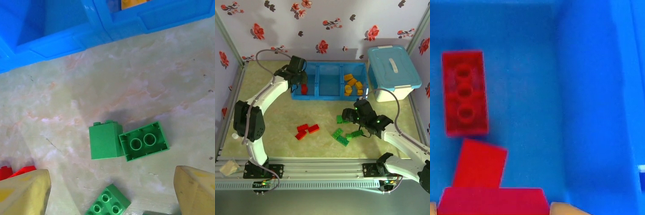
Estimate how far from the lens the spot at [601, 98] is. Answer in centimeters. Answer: 21
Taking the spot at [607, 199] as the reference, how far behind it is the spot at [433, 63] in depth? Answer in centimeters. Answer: 7
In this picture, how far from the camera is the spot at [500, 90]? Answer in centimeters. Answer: 27
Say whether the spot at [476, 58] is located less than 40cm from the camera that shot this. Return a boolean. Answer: True
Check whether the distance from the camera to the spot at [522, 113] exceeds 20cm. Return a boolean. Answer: True
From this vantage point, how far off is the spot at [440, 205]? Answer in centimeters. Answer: 8
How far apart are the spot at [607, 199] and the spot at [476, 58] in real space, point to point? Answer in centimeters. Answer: 14
